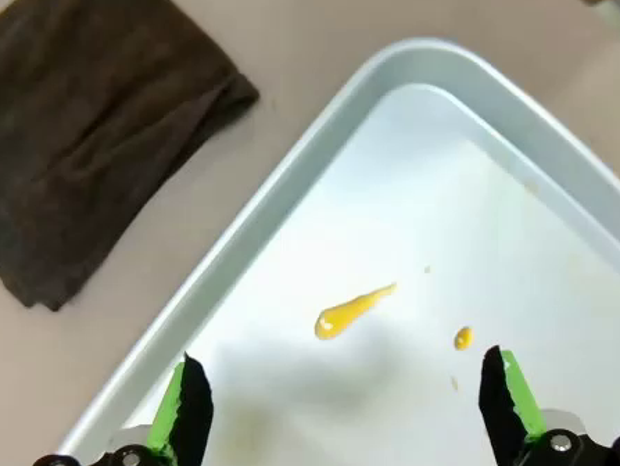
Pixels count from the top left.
Is the spot at column 361, row 14 less than 16 cm out from the lens?
(1) No
(2) Yes
Answer: 1
Give me the depth of the spot at column 322, row 248.
(1) 18 cm
(2) 25 cm
Answer: 2
I want to know how far the spot at column 361, row 14 is from the spot at column 429, row 33.
(1) 3 cm
(2) 4 cm
Answer: 2
what is distance of the spot at column 429, row 33 to the camera
(1) 16 cm
(2) 50 cm
(3) 28 cm
Answer: 3
Depth estimate for the spot at column 237, row 258, please.
(1) 24 cm
(2) 15 cm
Answer: 1
